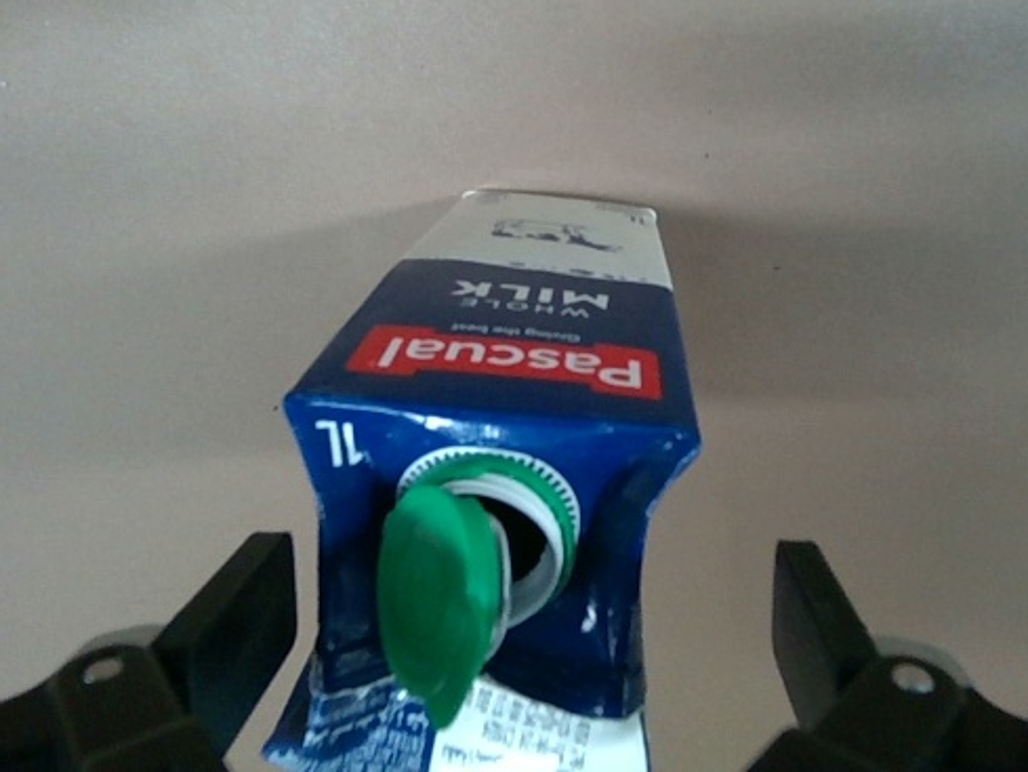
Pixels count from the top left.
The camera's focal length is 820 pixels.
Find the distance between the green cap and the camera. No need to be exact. ~123 mm
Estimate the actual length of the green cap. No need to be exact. ~38 mm
